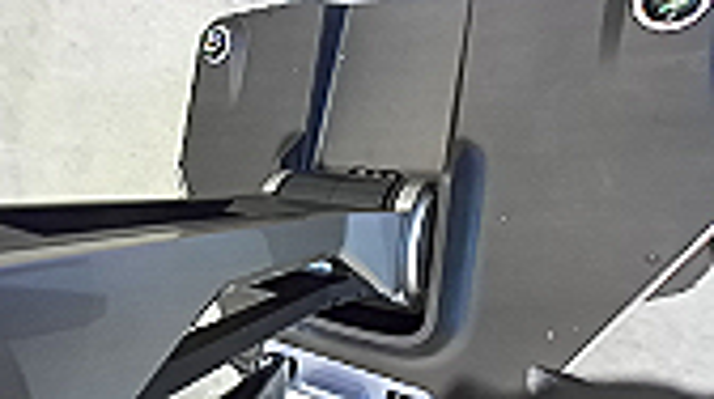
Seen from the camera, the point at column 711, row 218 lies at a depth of 31 cm.
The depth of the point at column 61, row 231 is 18 cm.
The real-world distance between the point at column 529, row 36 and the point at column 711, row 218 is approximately 23 cm.
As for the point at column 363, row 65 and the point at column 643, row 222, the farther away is the point at column 363, row 65.
